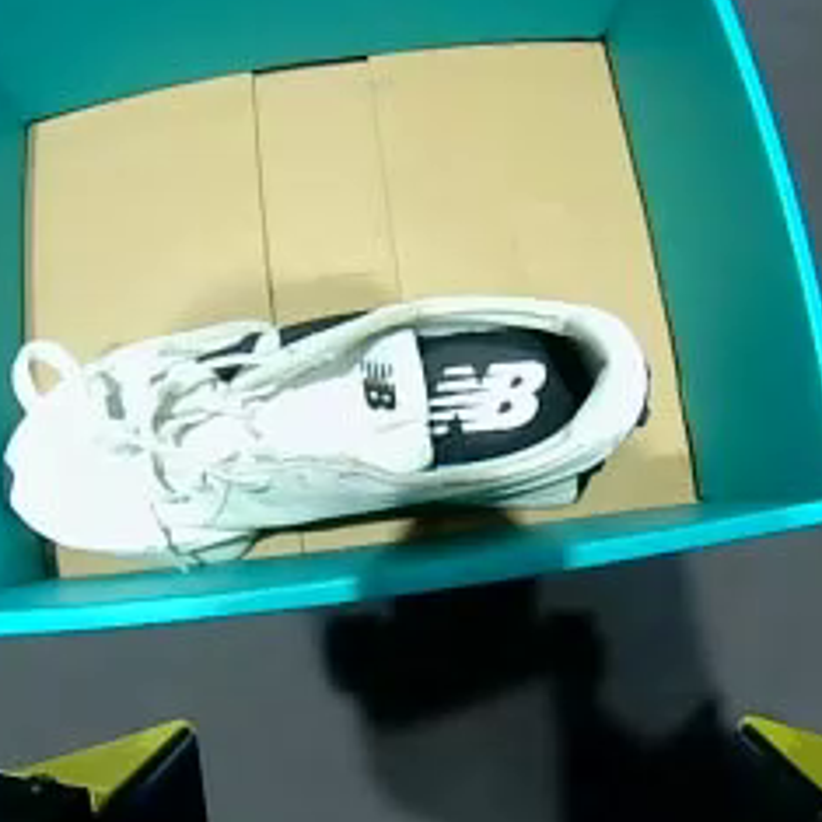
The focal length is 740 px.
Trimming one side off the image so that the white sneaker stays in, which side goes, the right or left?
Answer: right
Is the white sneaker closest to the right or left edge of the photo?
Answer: left
